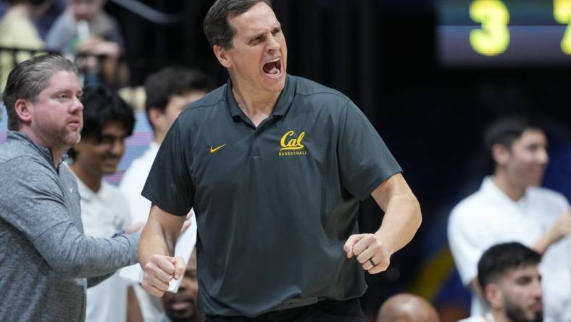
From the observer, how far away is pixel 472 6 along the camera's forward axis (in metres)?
14.7

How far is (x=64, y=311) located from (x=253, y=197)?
130 cm

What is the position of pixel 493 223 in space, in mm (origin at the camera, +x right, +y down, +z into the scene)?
(1170, 349, 13211)

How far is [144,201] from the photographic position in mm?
11422

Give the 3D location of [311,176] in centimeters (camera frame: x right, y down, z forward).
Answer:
(9, 5, 768)

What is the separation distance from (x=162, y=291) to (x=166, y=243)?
1.73ft

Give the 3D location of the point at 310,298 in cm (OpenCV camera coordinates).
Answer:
(8, 45, 761)

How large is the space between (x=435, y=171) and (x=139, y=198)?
6.73 metres

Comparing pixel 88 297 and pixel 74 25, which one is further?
pixel 74 25

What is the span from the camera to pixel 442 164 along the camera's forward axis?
17969 millimetres

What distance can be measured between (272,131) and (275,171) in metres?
0.17

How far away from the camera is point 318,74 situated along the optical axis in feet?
51.2

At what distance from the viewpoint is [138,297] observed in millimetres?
11945

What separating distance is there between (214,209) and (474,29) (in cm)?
722

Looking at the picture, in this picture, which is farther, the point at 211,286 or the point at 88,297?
the point at 88,297

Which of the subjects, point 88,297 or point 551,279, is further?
point 551,279

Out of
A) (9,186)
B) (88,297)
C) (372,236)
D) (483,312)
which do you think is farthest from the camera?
(483,312)

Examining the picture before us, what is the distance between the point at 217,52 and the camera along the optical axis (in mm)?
8062

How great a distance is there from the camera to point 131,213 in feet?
37.6

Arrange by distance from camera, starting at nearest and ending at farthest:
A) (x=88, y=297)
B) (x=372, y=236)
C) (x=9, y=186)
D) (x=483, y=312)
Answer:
(x=372, y=236)
(x=9, y=186)
(x=88, y=297)
(x=483, y=312)

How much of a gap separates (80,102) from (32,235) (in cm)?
90

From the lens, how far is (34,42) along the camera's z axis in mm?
14570

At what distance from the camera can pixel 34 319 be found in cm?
852
